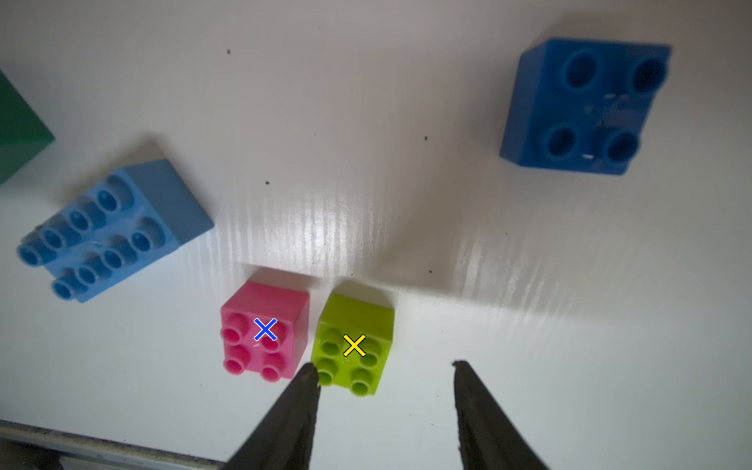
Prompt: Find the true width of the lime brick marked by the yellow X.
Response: About 3.2 cm

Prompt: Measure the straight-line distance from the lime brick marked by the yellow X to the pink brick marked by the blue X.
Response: About 3.9 cm

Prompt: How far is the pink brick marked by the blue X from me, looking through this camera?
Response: About 11.4 cm

